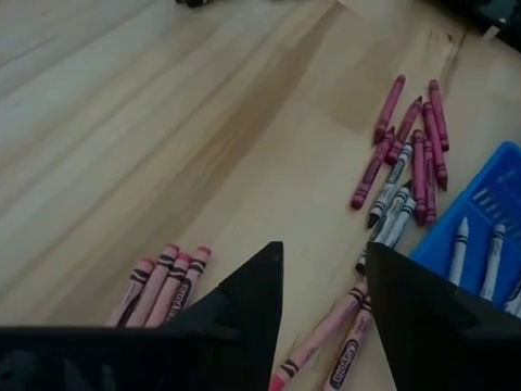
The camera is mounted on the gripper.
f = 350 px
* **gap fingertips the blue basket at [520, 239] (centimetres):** 24.0
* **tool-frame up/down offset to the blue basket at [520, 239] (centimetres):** 7.0 down
